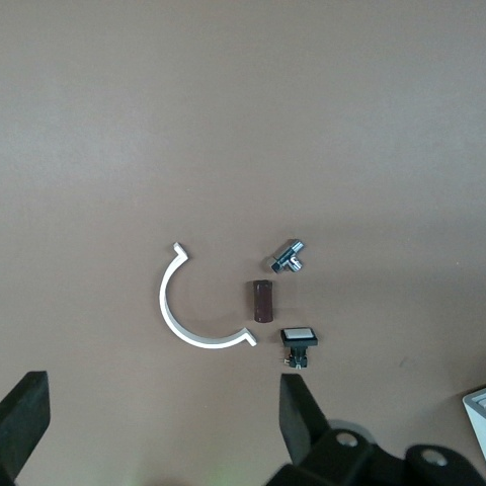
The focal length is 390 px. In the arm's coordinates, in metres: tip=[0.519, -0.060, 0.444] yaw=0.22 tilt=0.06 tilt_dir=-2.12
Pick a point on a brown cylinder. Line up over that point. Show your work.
Brown cylinder: at (262, 288)
Where the gripper would land: (194, 249)
Error right in the picture ≈ 0.102 m
Error up in the picture ≈ -0.056 m
Picture right, in the arm's axes = (cos(yaw), sin(yaw)) = (cos(0.22), sin(0.22)) = (0.976, 0.218)
Picture up, in the arm's axes = (-sin(yaw), cos(yaw)) = (-0.218, 0.976)
Move = error right × picture right + error up × picture up = 0.102 × (0.976, 0.218) + (-0.056) × (-0.218, 0.976) = (0.112, -0.032) m
Target = tip + move = (0.519, -0.060) + (0.112, -0.032) = (0.631, -0.092) m
Length of the move = √(0.112² + (-0.032)²) = 0.116 m
Lined up before moving (within 0.02 m)? 0.116 ≥ 0.02, so no
